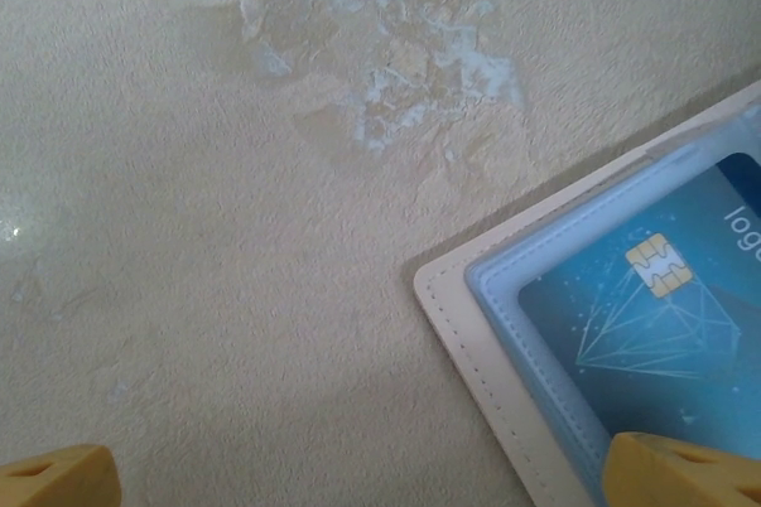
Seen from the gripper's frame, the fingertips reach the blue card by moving 0.059 m right, 0.022 m up and 0.017 m forward.
